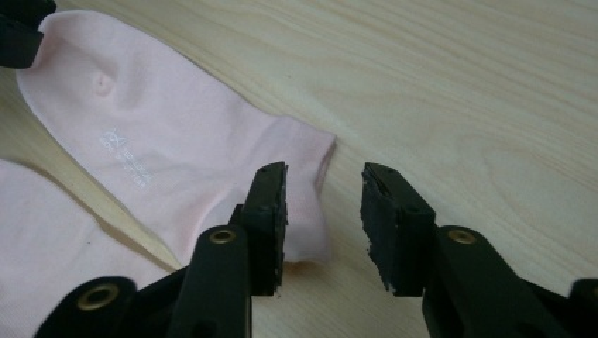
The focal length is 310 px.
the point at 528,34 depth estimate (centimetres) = 15.8
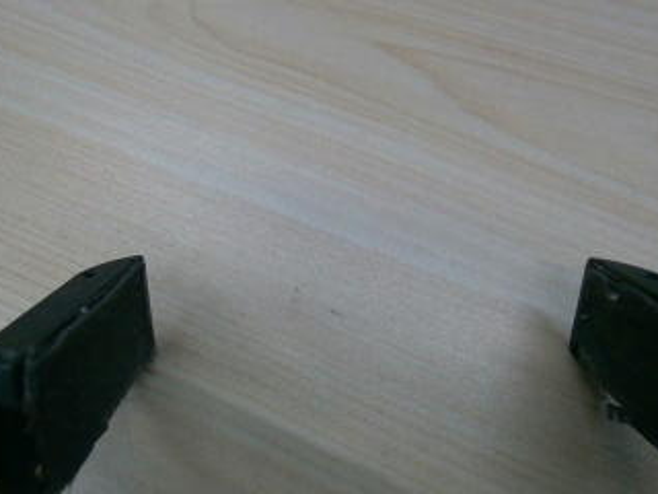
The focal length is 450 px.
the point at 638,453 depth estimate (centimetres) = 8.9
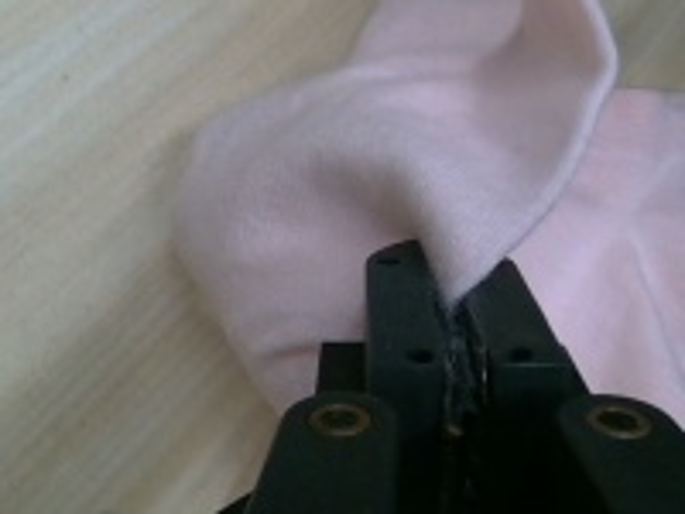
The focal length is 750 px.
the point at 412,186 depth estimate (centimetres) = 11.4
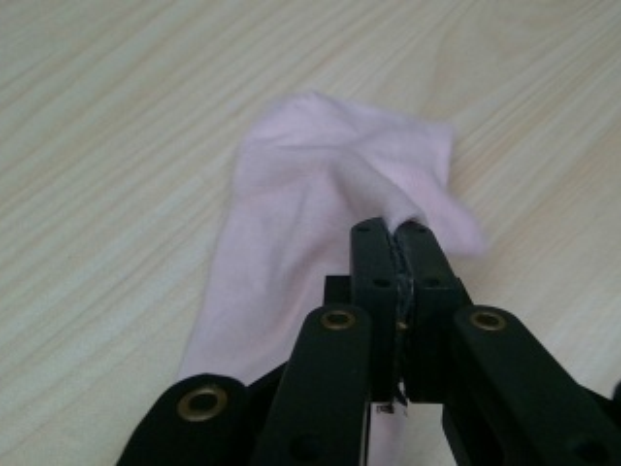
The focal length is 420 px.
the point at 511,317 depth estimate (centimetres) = 6.9
